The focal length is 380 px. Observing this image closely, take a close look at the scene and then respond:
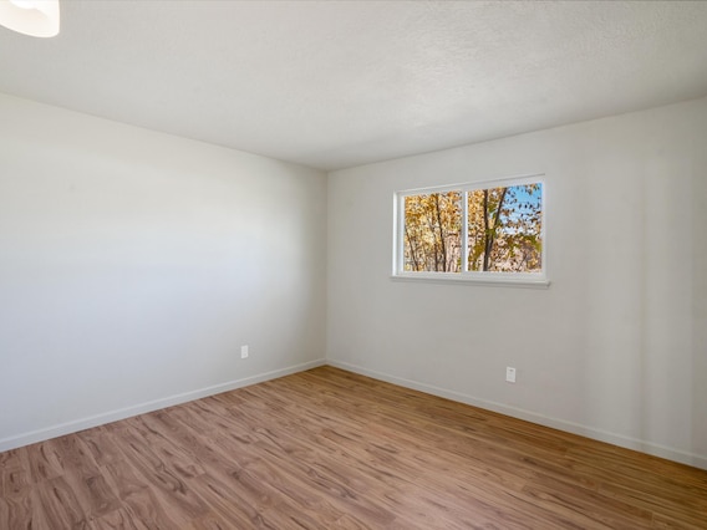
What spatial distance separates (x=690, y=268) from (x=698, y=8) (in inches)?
63.7

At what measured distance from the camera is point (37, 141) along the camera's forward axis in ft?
8.97

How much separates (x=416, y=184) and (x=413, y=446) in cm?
249

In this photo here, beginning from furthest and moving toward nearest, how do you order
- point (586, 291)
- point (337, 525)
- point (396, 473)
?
point (586, 291) → point (396, 473) → point (337, 525)

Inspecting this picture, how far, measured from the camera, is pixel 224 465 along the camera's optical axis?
2450 millimetres

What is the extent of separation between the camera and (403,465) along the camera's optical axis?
248 centimetres

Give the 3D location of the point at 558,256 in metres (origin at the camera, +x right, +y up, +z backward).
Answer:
(1.65, 0.07, -3.04)

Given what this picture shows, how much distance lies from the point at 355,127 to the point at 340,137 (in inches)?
11.9

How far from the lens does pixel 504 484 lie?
2277mm

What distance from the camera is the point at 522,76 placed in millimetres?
2225

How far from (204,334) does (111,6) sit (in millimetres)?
2735

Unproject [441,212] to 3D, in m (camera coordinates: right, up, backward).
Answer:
(0.91, 0.55, -3.91)

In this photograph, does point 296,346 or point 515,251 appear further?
point 296,346

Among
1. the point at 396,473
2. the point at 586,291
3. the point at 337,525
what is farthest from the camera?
the point at 586,291

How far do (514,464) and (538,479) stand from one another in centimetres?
19

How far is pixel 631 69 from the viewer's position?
2.11 meters

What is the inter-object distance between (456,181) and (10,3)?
3.22 m

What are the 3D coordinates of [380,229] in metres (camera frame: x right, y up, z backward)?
(0.30, 0.40, -4.27)

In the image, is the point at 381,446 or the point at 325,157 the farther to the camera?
the point at 325,157

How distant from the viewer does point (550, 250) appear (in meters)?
3.08

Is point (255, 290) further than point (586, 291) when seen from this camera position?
Yes

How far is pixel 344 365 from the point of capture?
465cm

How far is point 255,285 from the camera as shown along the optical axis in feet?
13.5
